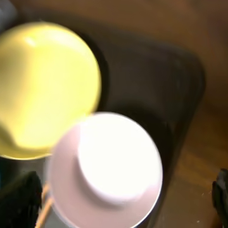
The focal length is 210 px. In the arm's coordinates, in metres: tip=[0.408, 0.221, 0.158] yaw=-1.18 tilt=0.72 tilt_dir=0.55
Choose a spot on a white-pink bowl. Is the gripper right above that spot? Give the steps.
White-pink bowl: at (106, 168)
Where the gripper would land: (141, 179)
Gap right in the image ≈ -0.044 m
Gap up in the image ≈ 0.013 m
Image right, in the arm's axes = (cos(yaw), sin(yaw)) = (cos(-1.18), sin(-1.18)) = (0.381, -0.925)
Image up, in the arm's axes = (-sin(yaw), cos(yaw)) = (0.925, 0.381)
Move = gap right × image right + gap up × image up = -0.044 × (0.381, -0.925) + 0.013 × (0.925, 0.381) = (-0.005, 0.046) m
Goal = tip + move = (0.408, 0.221) + (-0.005, 0.046) = (0.403, 0.267) m
Length of the move = √((-0.005)² + 0.046²) = 0.046 m
Lined up (within 0.02 m)? 0.046 ≥ 0.02, so no
